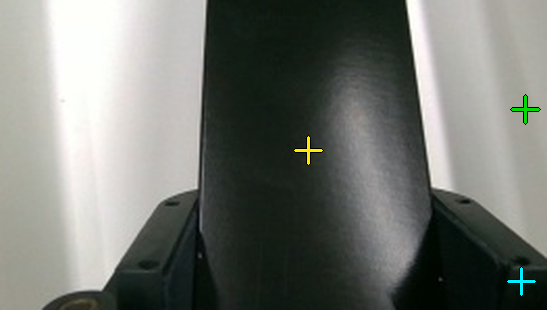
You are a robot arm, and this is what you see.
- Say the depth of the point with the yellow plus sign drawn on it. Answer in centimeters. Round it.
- 10 cm.
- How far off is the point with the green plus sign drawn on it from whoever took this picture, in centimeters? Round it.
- 18 cm.
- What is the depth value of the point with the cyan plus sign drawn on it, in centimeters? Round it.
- 7 cm.
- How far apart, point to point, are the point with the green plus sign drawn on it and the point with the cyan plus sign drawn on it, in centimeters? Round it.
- 14 cm.
